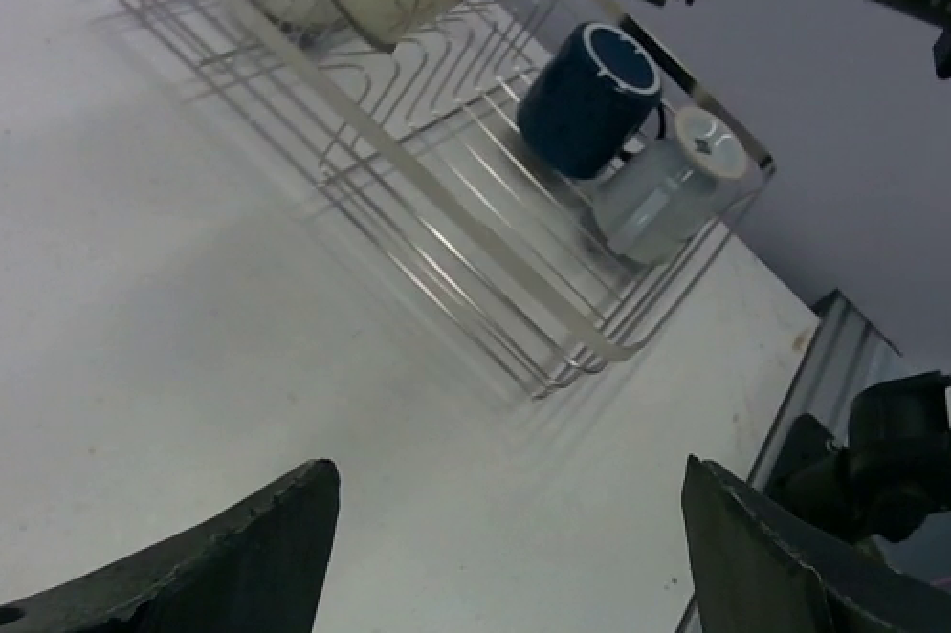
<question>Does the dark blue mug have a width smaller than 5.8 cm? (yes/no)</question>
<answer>no</answer>
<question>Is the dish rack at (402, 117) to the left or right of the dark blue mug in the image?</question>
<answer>left</answer>
